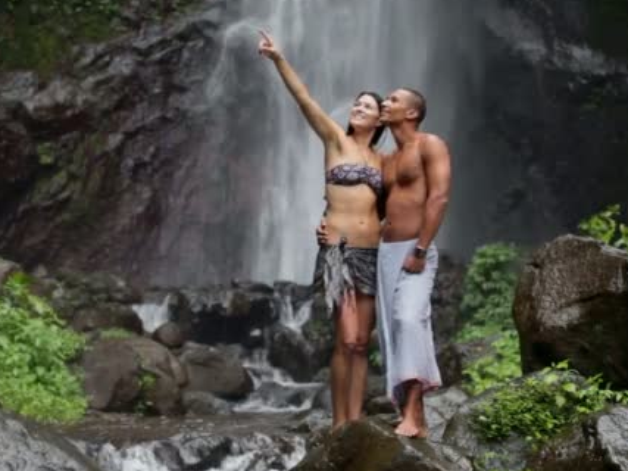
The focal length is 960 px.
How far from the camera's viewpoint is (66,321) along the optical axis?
47.3 ft

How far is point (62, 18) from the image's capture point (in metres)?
18.5

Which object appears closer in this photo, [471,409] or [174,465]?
[471,409]

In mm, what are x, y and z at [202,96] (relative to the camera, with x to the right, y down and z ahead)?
(-2286, -2842, 19574)

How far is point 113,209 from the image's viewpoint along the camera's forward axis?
18.7 metres

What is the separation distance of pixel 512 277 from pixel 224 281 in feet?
21.9

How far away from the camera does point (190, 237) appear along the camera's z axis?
1975 centimetres

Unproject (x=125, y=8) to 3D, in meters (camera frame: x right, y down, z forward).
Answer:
(-3.73, -4.50, 18.93)

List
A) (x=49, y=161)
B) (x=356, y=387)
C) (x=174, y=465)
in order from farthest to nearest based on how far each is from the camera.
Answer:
(x=49, y=161) → (x=174, y=465) → (x=356, y=387)

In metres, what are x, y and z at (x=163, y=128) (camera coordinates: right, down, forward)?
(-3.01, -2.14, 19.18)

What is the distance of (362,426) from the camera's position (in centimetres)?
515

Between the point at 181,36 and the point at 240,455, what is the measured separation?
40.0 ft

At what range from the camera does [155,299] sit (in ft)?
53.7

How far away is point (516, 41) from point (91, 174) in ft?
28.2

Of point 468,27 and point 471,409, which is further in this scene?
point 468,27

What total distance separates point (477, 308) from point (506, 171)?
4604 millimetres

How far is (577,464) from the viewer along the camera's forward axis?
17.7ft

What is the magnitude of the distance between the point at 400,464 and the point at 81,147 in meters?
14.5

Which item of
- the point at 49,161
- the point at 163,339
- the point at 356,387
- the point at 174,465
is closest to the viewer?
the point at 356,387

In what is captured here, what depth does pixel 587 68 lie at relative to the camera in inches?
701

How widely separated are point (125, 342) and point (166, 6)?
31.0ft

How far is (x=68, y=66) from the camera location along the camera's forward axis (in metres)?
18.2
